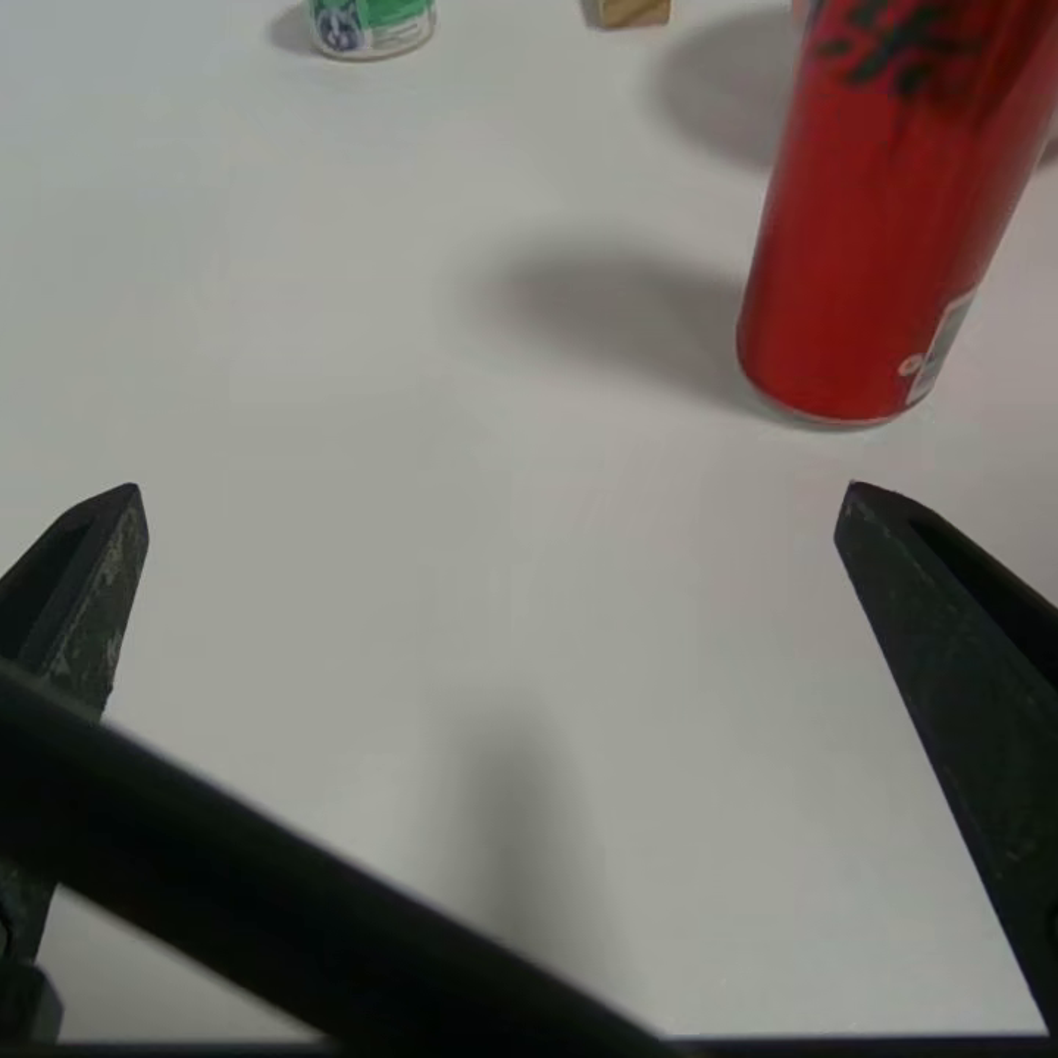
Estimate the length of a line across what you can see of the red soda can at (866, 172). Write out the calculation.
Real size ≈ 5.7 cm
Edges: (782, 137), (1004, 231)
Size in pixels = √((1004 − 782)² + (231 − 137)²) = 241 px
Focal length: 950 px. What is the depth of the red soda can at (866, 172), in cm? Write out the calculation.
Distance = focal length × real size ÷ size in pixels = 950 × 5.7 ÷ 241 = 22.5 cm
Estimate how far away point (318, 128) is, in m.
0.40
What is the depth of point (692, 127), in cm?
36.9
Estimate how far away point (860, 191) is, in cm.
21.4
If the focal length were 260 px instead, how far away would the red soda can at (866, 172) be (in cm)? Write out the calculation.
Distance = focal length × real size ÷ size in pixels = 260 × 5.7 ÷ 241 = 6.1 cm
